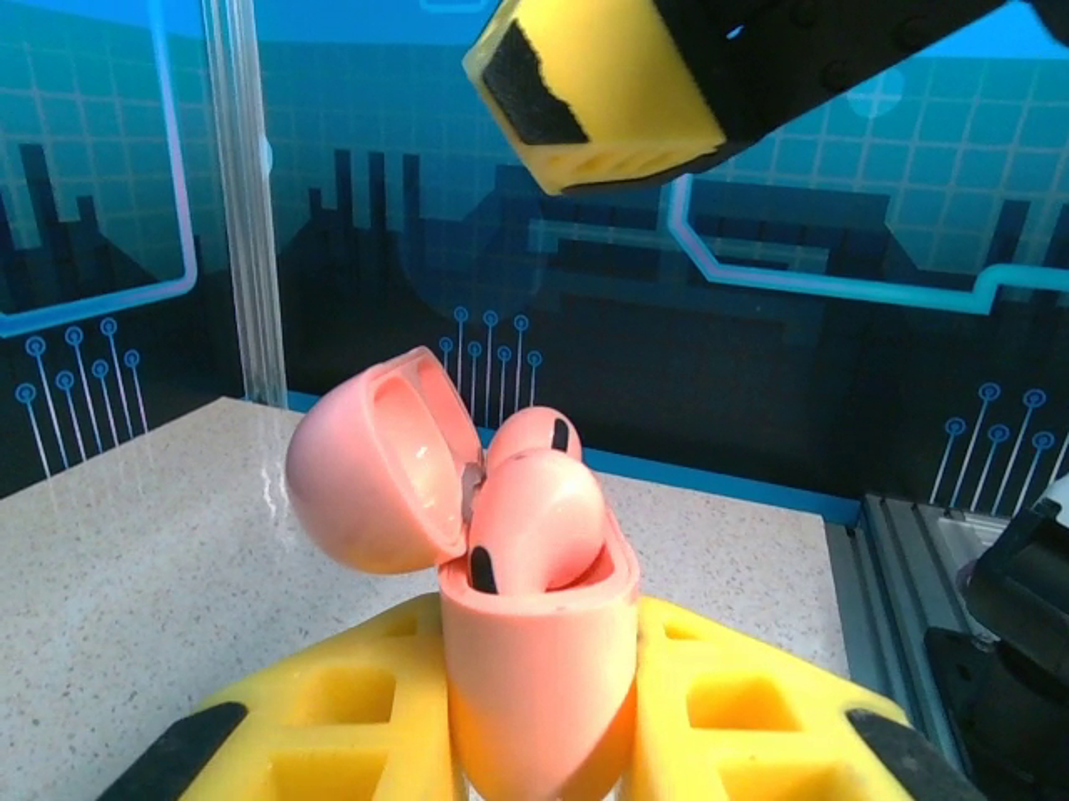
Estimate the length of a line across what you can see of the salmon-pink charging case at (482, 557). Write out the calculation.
True span ≈ 4.8 cm
Edge pixels: (362, 374), (622, 771)
Apparent span = sqrt((622 - 362)^2 + (771 - 374)^2) = 475 px
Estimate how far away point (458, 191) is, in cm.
70.1
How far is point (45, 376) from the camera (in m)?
0.595
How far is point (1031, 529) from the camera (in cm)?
32.8
